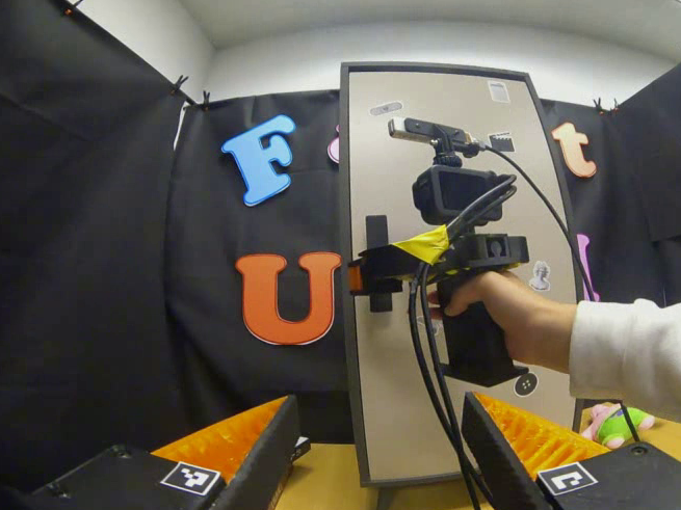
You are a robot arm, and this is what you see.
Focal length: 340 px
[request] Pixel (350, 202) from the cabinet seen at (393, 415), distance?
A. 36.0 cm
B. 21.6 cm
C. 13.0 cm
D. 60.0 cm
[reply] A
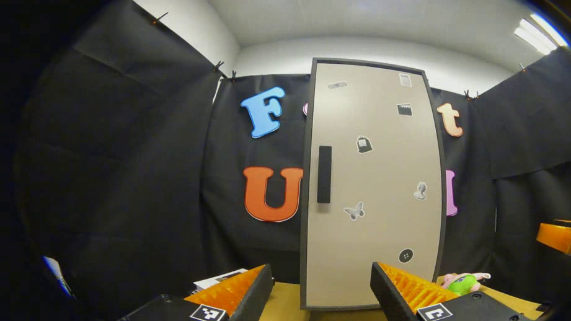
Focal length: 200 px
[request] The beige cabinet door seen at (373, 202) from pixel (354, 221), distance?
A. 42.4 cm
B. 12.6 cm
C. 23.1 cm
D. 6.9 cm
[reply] D
